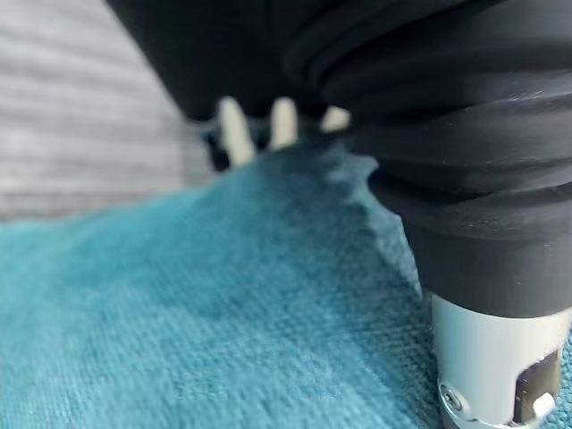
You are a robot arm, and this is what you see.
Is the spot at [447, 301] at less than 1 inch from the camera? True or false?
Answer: false
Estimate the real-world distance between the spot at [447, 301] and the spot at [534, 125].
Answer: 1.5 inches
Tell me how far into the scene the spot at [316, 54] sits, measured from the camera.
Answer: 2.4 inches
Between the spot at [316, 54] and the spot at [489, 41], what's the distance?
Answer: 1.3 inches
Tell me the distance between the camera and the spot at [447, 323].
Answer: 2.6 inches
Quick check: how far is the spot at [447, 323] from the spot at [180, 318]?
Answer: 2.8 inches
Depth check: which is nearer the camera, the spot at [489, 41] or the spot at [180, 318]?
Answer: the spot at [489, 41]
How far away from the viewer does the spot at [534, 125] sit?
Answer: 1.7 inches
